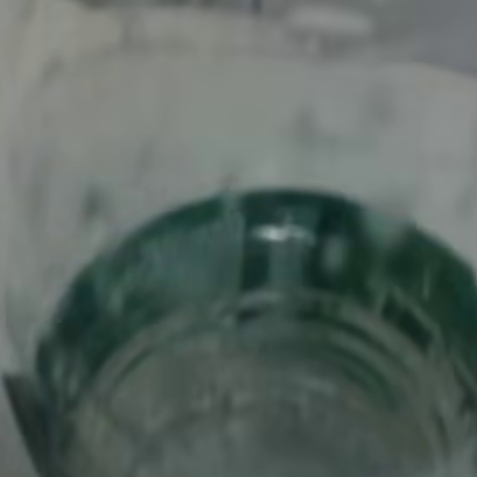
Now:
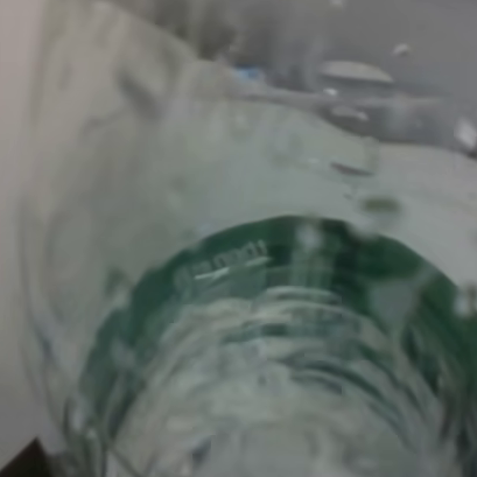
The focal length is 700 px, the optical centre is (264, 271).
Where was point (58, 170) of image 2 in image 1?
out of view
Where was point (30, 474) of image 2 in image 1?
on the gripper
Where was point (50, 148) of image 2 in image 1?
out of view
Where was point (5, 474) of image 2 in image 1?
on the gripper
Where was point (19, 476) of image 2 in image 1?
on the gripper
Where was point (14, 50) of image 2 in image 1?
out of view
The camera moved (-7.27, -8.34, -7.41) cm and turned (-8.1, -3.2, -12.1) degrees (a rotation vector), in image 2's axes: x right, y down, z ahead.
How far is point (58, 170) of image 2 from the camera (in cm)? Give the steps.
Match in image 1: out of view, so can't triangulate
Depth ≈ 28.3 cm
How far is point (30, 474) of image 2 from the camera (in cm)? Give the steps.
Match in image 1: it moves with the camera, so can't triangulate
Depth ≈ 10.8 cm
